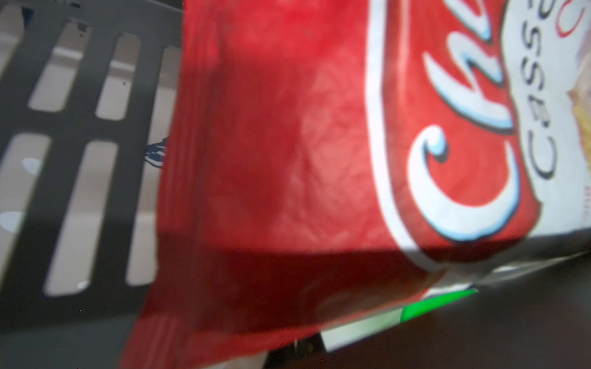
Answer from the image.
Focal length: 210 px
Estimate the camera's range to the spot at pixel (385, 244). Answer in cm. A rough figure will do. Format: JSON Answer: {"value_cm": 7}
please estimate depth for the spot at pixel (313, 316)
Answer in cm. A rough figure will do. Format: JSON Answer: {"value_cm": 7}
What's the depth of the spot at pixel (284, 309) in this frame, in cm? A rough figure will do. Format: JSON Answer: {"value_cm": 7}
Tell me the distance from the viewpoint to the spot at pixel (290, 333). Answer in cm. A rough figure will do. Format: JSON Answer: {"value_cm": 7}
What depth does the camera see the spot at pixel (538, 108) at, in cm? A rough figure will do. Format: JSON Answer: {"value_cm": 8}
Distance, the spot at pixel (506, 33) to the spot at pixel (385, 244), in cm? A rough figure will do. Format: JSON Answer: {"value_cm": 9}
